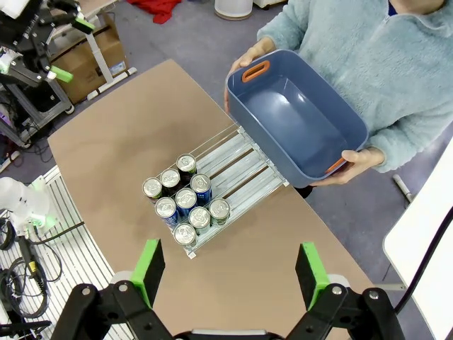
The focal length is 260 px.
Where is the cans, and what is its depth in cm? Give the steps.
Location: (184, 202)
Opposite edges: (184, 188), (189, 212)
Size in the image = √((189 - 184)² + (212 - 188)²) = 25 px
Real size ≈ 5.9 cm
Depth = focal length × real size / size in the image = 260 × 5.9 / 25 = 61.4 cm
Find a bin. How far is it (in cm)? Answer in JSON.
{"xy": [294, 113], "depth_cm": 62.5}
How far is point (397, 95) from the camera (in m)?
0.456
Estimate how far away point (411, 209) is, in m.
0.790
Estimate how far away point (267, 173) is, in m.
0.793
